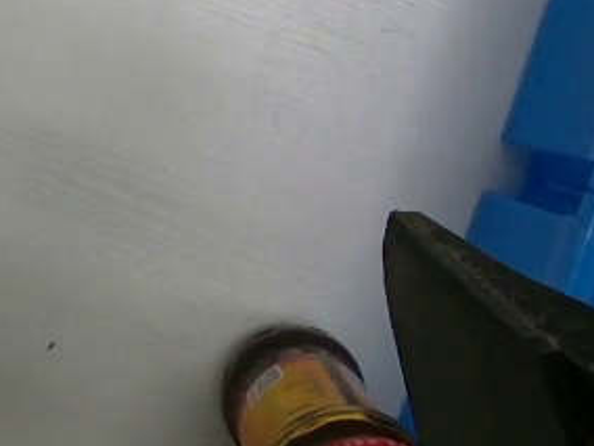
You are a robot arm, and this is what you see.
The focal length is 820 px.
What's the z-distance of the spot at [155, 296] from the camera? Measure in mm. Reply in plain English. Maybe 387 millimeters.
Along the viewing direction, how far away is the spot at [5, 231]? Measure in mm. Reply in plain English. The spot at [5, 231] sits about 367 millimeters away.
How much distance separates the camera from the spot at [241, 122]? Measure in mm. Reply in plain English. It's 379 millimeters away.
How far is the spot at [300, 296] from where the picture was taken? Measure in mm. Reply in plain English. Maybe 401 millimeters.
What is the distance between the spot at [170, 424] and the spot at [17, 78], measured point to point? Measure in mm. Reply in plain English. My estimate is 179 millimeters.
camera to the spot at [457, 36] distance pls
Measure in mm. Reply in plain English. Looks like 393 millimeters.
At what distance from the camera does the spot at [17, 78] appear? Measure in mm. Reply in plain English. Maybe 355 millimeters.
